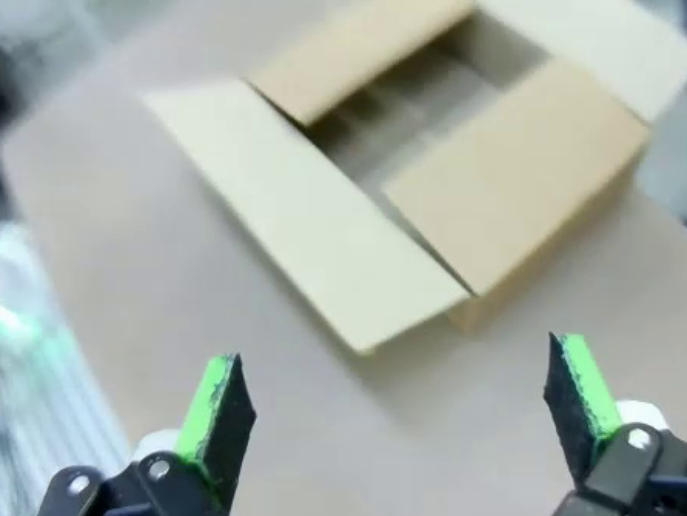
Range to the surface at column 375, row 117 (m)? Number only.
0.662
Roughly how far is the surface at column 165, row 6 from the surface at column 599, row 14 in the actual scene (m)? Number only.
2.240
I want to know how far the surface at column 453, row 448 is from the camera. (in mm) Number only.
481
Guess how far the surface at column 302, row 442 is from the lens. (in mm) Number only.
511
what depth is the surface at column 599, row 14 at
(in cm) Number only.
52.3
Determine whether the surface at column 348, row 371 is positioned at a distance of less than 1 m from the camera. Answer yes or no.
yes
